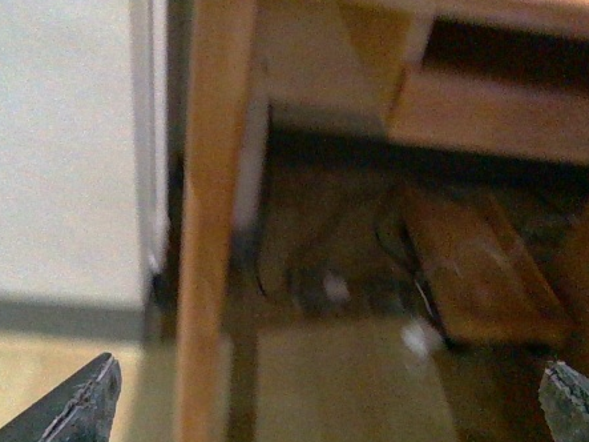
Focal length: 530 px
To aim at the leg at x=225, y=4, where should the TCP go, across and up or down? 4.2 cm left; 4.7 cm up
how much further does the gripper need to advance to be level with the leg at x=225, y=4 around 26.9 cm
